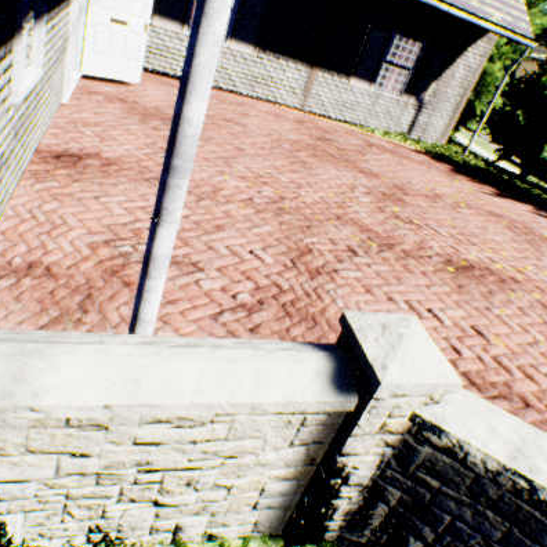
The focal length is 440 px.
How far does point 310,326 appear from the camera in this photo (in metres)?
3.93

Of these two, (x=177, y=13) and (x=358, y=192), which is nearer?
(x=358, y=192)

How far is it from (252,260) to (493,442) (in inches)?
116

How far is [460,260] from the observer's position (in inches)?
230

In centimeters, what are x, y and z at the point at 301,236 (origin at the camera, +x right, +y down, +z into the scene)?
(35, -46, 532)

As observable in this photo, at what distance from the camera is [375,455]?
229 centimetres

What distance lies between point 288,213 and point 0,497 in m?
4.41

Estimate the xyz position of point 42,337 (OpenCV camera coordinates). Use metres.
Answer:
(-0.89, 0.24, 1.80)

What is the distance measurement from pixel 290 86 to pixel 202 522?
10.4m

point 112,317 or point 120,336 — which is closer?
point 120,336

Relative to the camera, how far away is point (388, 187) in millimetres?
7796

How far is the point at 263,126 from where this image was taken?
9.01 m

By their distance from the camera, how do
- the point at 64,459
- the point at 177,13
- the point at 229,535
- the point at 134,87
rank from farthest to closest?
the point at 177,13 → the point at 134,87 → the point at 229,535 → the point at 64,459

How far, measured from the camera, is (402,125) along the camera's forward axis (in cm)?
1224

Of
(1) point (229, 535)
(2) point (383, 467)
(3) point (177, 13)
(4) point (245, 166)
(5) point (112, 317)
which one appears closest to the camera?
(2) point (383, 467)

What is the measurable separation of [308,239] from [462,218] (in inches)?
138

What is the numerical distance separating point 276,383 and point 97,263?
2531 mm

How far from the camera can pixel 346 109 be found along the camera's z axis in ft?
38.0

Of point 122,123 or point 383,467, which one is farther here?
point 122,123

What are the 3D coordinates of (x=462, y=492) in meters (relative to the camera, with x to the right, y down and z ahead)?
(0.92, 1.05, 2.24)

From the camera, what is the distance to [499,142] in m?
18.8

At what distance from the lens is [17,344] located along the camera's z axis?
1.70m

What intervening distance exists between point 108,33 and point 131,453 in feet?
26.9
